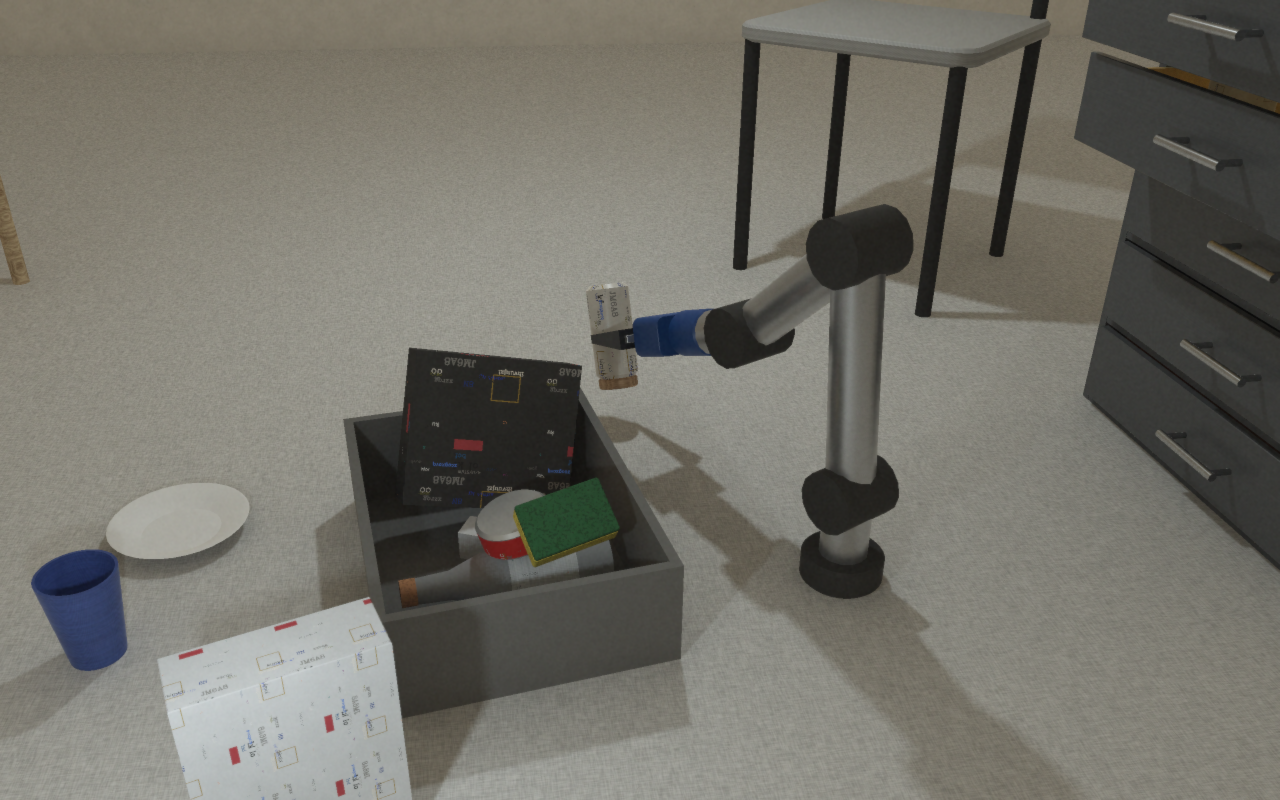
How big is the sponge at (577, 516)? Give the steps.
Actual size: about 9.8 cm
Opposite edges: (521, 538), (609, 505)
Size in pixels = sqrt((609 - 521)^2 + (538 - 505)^2) = 94 px
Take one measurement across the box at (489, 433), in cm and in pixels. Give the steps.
Actual size: about 20.5 cm
Opposite edges: (402, 425), (573, 441)
Size in pixels = sqrt((573 - 402)^2 + (441 - 425)^2) = 172 px
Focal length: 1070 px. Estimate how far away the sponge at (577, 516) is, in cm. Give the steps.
Distance = focal length * actual size / size in pixels = 1070 * 9.8 / 94 = 111.6 cm
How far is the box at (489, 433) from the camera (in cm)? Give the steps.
Distance = focal length * actual size / size in pixels = 1070 * 20.5 / 172 = 127.5 cm
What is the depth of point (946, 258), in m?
2.162
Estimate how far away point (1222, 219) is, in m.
1.296
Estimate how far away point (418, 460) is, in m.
1.236
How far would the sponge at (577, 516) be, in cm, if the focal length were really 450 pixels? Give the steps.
Distance = focal length * actual size / size in pixels = 450 * 9.8 / 94 = 46.9 cm
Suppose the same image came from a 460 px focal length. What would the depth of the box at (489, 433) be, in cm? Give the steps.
Distance = focal length * actual size / size in pixels = 460 * 20.5 / 172 = 54.8 cm
